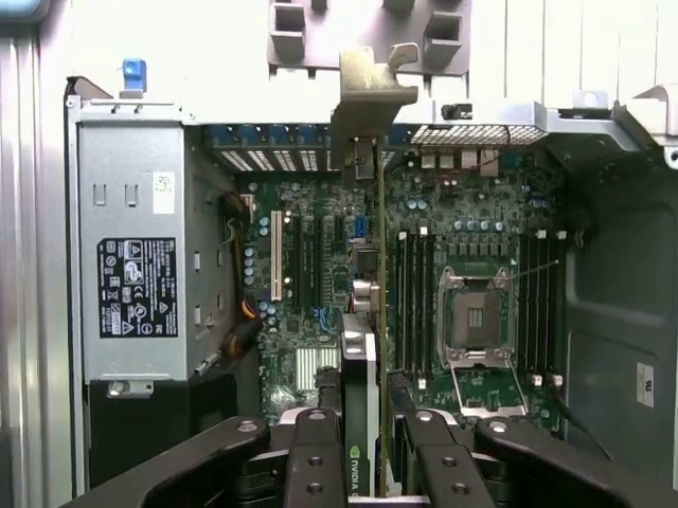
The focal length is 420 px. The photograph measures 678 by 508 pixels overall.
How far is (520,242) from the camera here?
417 mm

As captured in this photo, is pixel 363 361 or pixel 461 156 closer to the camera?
pixel 363 361

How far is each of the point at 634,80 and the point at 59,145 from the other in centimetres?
60.4

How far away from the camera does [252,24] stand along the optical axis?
42.7 cm

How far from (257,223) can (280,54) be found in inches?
6.76

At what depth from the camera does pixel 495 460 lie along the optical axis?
0.312 ft

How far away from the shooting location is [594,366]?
0.376m

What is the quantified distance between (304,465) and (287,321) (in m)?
0.336

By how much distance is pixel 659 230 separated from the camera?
301 millimetres

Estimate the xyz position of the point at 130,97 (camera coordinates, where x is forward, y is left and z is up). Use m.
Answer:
(0.265, 0.133, 0.104)

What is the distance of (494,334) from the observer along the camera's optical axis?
41.8 cm

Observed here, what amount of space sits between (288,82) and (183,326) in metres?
0.281

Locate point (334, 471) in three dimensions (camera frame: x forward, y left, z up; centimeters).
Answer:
(7.9, 0.1, -4.1)

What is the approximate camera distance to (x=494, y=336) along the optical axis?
418mm

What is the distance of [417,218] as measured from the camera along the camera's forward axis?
41.5 cm

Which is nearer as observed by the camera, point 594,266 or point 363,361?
point 363,361

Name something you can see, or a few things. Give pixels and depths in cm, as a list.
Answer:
- open CPU socket [473,319]: 41.8 cm
- grey power supply [132,275]: 26.6 cm
- gpu [362,348]: 13.6 cm

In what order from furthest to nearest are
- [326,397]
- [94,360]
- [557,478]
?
[94,360]
[326,397]
[557,478]
